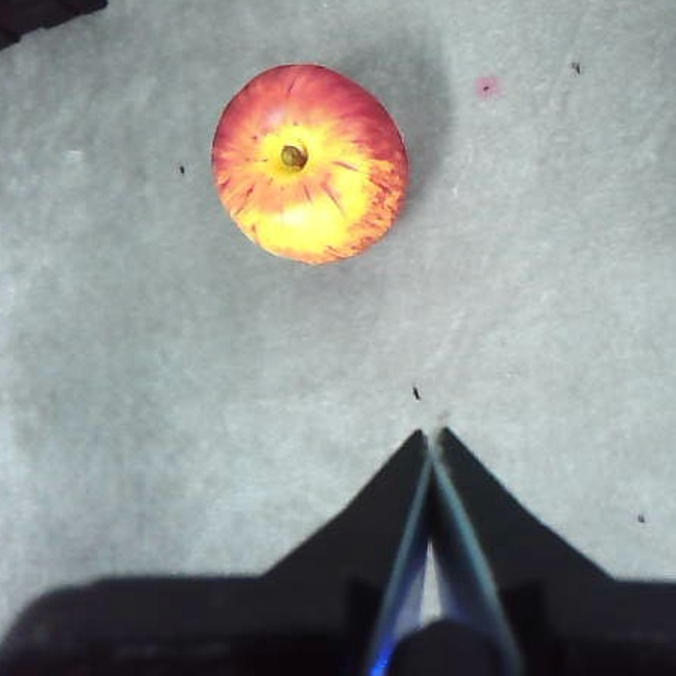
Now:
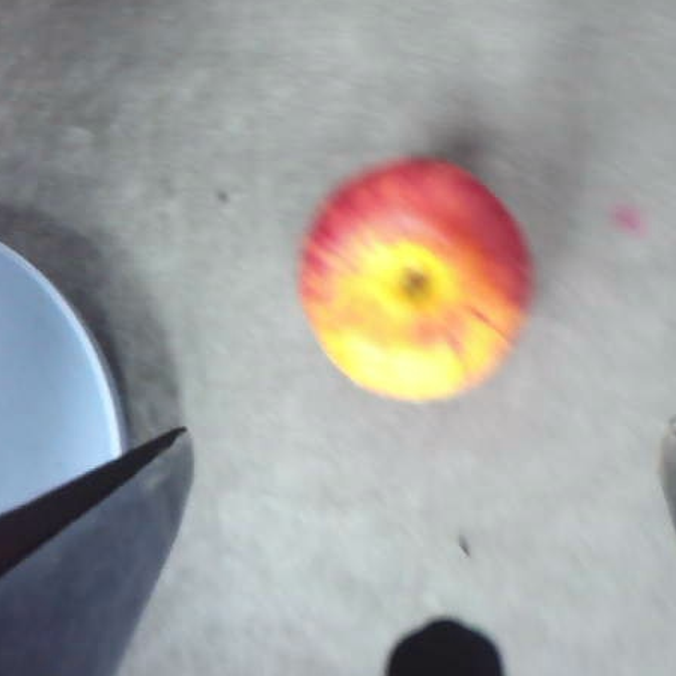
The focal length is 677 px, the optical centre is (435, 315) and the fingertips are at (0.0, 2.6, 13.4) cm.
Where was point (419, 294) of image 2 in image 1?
[298, 164]
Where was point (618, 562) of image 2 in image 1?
[536, 370]
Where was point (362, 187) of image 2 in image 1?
[241, 94]
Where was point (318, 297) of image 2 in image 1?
[225, 187]
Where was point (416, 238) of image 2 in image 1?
[285, 119]
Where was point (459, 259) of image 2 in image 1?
[322, 127]
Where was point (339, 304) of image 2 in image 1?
[239, 187]
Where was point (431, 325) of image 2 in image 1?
[311, 184]
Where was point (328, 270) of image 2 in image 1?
[227, 163]
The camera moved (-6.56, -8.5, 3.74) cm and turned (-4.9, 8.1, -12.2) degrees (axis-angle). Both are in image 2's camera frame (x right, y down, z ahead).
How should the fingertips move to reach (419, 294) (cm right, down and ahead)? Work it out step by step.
Match in image 1: (298, 164)
Lens distortion: small
Corrected for the turn = (298, 164) rotated by (4.9, -8.1, 12.2) degrees = (235, 57)
Shift in y = 57 - 294 = -237 px
Pixels from centre = 57 - 315 = -258 px
Depth = (focal length × move down - pixels from centre × move ahead) / shift = (677 × (-8.5) - (-258) × 3.74) / (-237) = (-5754.5 - (-964.92)) / (-237) = -4789.58 / (-237) = 20.2 cm
Right of the camera = (x - centre x) × depth / focal length = (419 - 435) × 20.2 / 677 = -0.5 cm
Down from the camera = (y - centre y) × depth / focal length = (294 - 315) × 20.2 / 677 = -0.6 cm
Offset = (right, down, depth) - fingertips = (-0.5, -0.6, 20.2) - (0.0, 2.6, 13.4) = (-0.5, -3.2, 6.8) cm
If I closed now, would that point be between the fingertips? no
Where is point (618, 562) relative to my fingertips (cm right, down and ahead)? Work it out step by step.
Match in image 1: (536, 370)
Lens distortion: small
Corrected for the turn = (536, 370) rotated by (4.9, -8.1, 12.2) degrees = (432, 322)
Shift in y = 322 - 562 = -240 px
Pixels from centre = 322 - 315 = 7 px
Depth = (focal length × move down - pixels from centre × move ahead) / shift = (677 × (-8.5) - 7 × 3.74) / (-240) = (-5754.5 - 26.18) / (-240) = -5780.68 / (-240) = 24.1 cm
Right of the camera = (x - centre x) × depth / focal length = (618 - 435) × 24.1 / 677 = 6.5 cm
Down from the camera = (y - centre y) × depth / focal length = (562 - 315) × 24.1 / 677 = 8.8 cm
Offset = (right, down, depth) - fingertips = (6.5, 8.8, 24.1) - (0.0, 2.6, 13.4) = (6.5, 6.2, 10.7) cm
If I closed now, would that point be between the fingertips? no
